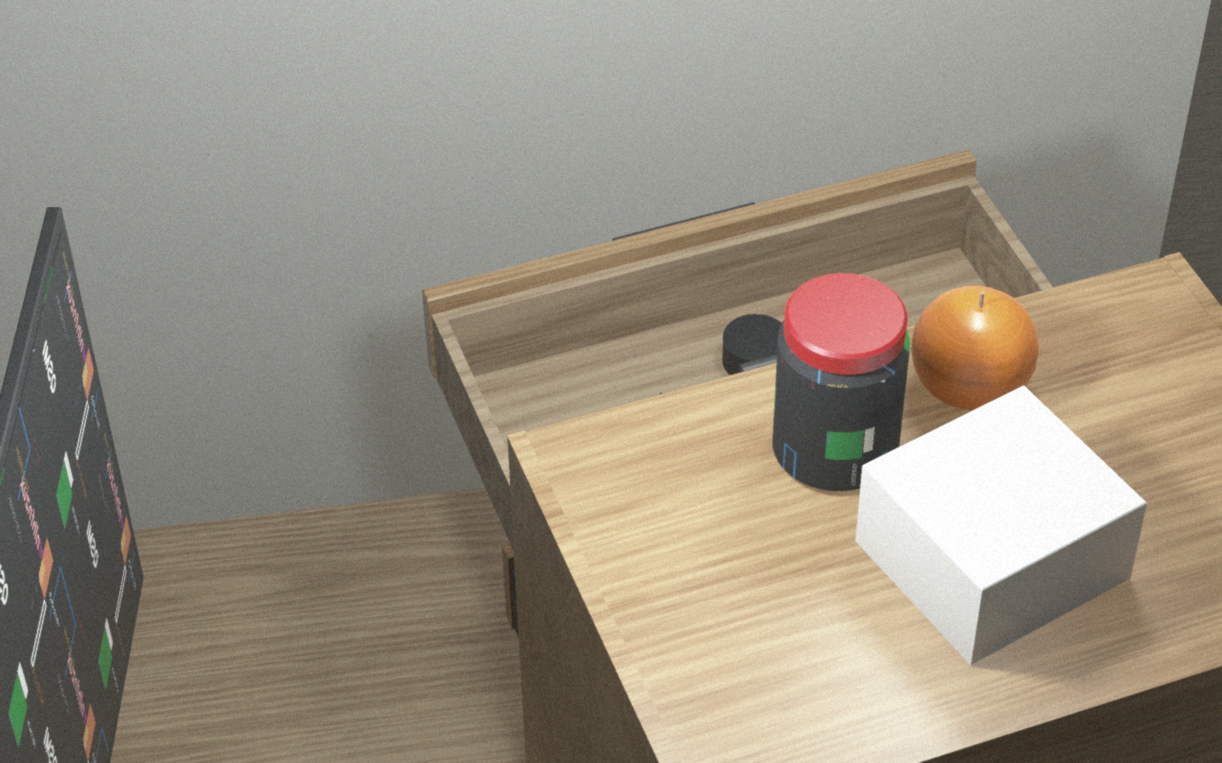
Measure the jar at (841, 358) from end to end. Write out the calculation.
Actual span ≈ 11.7 cm
Opposite edges: (829, 490), (850, 274)
Span in pixels = √((850 − 829)² + (490 − 274)²) = 217 px
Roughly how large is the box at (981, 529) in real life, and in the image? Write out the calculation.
Actual span ≈ 12.3 cm
Opposite edges: (890, 579), (1103, 463)
Span in pixels = √((1103 − 890)² + (579 − 463)²) = 243 px
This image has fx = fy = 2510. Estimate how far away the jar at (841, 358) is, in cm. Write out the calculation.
Depth = focal length × actual span ÷ span in pixels = 2510 × 11.7 ÷ 217 = 135.3 cm
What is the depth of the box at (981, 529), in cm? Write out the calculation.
Depth = focal length × actual span ÷ span in pixels = 2510 × 12.3 ÷ 243 = 127.0 cm
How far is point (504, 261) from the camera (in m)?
2.071
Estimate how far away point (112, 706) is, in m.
1.504
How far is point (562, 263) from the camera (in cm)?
160.9
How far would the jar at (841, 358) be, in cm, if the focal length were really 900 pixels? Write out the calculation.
Depth = focal length × actual span ÷ span in pixels = 900 × 11.7 ÷ 217 = 48.5 cm
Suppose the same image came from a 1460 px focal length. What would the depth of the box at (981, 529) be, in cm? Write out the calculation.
Depth = focal length × actual span ÷ span in pixels = 1460 × 12.3 ÷ 243 = 73.9 cm
